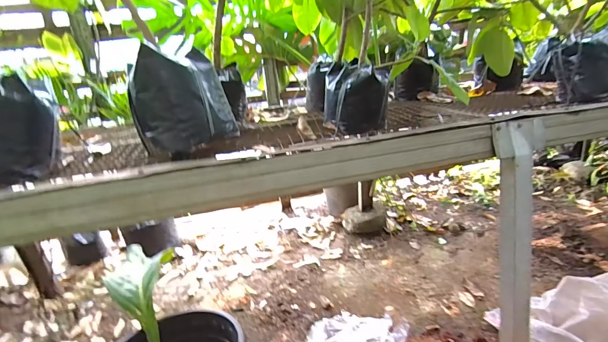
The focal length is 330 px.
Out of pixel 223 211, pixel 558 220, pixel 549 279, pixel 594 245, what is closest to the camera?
pixel 549 279

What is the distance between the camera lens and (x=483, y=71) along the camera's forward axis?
1.249 meters

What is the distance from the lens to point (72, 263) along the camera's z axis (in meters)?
1.665

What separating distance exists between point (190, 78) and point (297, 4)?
0.580 meters

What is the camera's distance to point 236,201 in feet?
1.985

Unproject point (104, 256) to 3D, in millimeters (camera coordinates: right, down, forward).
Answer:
(-992, 422, 1722)

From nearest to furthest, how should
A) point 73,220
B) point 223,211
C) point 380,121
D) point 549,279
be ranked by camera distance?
point 73,220, point 380,121, point 549,279, point 223,211

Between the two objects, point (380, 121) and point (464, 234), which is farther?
point (464, 234)

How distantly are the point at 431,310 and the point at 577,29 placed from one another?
1300 mm

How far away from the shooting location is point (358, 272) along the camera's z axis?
1.410 metres

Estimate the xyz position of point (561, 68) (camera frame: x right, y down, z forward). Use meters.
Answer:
(0.748, -0.298, 0.907)

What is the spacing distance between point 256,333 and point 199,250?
67.8 centimetres

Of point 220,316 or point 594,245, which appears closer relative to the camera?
point 220,316

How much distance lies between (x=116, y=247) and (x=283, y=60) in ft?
4.386

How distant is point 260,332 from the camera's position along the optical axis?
1.154m

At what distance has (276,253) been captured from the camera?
1.626 m

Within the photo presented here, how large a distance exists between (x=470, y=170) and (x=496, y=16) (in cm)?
145.6

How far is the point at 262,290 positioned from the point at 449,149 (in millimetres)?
985

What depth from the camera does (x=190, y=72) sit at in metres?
0.633

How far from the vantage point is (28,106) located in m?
0.631

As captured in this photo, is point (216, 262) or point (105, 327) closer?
point (105, 327)

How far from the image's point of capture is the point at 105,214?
21.73 inches

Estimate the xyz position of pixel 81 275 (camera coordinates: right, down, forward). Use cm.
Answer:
(-101.3, 47.6, 158.9)
